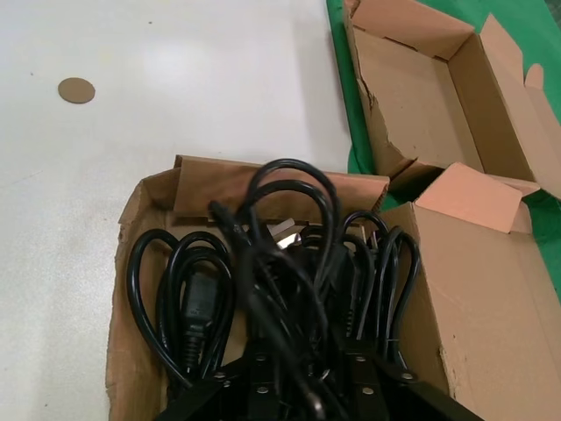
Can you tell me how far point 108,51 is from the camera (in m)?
0.306

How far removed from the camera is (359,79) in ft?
1.135

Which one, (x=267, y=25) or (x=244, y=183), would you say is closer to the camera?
(x=244, y=183)

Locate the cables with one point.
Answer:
(280, 272)

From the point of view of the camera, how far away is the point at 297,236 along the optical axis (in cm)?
26.9

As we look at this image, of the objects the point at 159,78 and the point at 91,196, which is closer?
the point at 91,196

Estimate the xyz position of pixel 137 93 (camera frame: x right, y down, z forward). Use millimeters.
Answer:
(-127, -105, 299)

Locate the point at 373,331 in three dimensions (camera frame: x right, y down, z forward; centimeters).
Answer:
(6.7, 8.8, 25.2)

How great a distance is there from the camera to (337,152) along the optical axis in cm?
35.4

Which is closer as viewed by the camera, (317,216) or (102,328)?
(102,328)

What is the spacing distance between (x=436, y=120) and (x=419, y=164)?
158mm

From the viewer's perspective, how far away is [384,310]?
25.6 cm

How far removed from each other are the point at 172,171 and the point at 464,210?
0.281 meters

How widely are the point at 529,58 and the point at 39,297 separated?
79.4 centimetres

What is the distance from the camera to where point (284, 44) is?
0.391m

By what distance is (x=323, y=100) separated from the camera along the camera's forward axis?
0.377 metres

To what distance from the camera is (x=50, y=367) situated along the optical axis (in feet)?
0.669

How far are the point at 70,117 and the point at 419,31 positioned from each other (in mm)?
427

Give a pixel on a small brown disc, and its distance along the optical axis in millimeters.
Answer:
(76, 89), 281 millimeters
